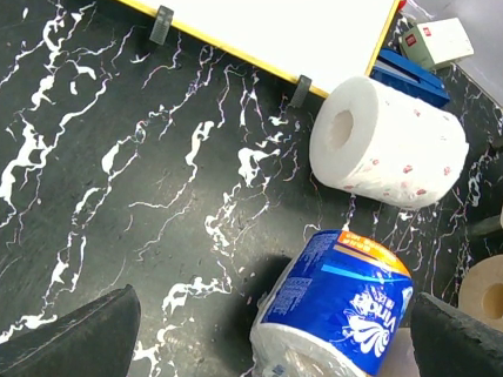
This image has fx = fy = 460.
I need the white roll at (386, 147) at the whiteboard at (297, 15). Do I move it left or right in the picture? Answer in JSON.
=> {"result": "left"}
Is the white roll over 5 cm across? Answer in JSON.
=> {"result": true}
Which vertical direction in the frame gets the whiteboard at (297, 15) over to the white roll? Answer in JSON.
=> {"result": "down"}
